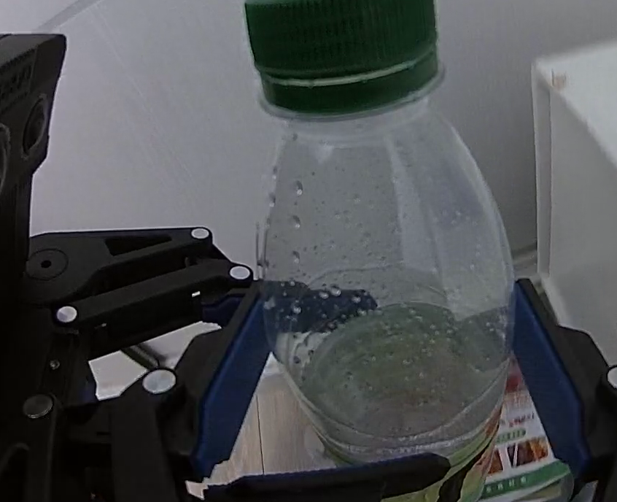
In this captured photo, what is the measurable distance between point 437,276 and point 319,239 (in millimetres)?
28

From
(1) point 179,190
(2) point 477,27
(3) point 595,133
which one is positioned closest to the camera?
(3) point 595,133

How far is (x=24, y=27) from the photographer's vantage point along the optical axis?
347mm

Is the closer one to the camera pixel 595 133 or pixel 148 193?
pixel 595 133

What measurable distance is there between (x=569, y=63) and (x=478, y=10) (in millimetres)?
159

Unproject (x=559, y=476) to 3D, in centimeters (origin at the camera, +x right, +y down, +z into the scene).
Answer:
(19.7, 20.1, 29.6)

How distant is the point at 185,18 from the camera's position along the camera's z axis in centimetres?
36.5

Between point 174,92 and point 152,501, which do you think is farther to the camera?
point 174,92

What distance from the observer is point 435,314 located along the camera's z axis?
101 mm

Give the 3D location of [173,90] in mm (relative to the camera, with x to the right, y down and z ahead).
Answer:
(-142, -157, 418)

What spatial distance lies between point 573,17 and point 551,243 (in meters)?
0.253

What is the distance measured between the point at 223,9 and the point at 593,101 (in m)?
0.322

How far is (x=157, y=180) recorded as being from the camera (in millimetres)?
498

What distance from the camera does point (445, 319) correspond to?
10.2cm

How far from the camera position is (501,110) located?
0.452 meters

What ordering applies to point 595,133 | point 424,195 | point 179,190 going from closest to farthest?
point 424,195
point 595,133
point 179,190

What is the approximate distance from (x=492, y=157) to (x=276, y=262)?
471mm

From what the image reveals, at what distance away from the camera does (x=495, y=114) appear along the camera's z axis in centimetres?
45.5

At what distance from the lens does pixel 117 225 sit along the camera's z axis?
54.5cm

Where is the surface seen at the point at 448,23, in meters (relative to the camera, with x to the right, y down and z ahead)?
(0.132, -0.221, 0.376)

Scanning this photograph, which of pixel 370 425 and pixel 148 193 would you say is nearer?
pixel 370 425

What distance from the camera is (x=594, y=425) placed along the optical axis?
6.8 centimetres

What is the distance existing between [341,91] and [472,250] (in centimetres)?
4.9
